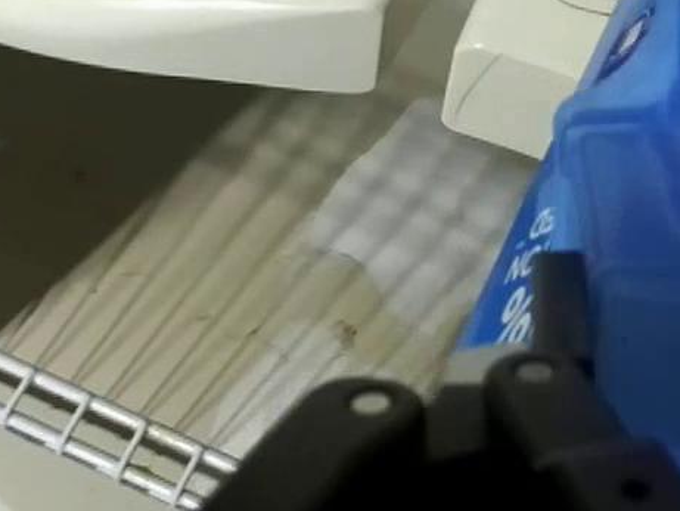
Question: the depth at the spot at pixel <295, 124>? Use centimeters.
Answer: approx. 83.5 centimeters

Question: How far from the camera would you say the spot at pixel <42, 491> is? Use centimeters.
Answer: approx. 75.5 centimeters

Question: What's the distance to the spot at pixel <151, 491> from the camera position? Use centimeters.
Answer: approx. 44.5 centimeters

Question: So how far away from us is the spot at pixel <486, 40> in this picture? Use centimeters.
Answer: approx. 48.1 centimeters

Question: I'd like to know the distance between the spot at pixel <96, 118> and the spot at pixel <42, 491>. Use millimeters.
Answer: approx. 268 millimeters

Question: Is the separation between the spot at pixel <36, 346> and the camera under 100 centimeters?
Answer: yep

